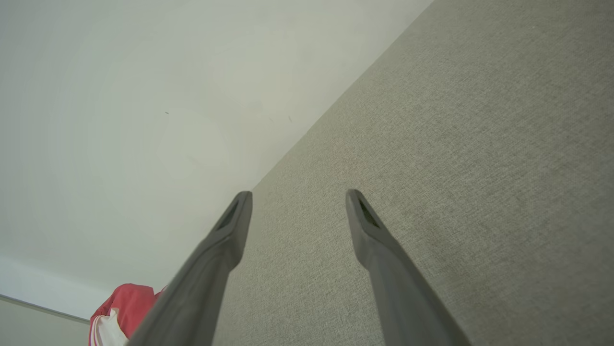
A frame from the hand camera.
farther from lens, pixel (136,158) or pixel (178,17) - Pixel (136,158)
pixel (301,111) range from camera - 59.1 cm
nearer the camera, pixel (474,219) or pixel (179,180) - Pixel (474,219)
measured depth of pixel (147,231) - 81.7 cm
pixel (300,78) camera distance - 54.4 cm
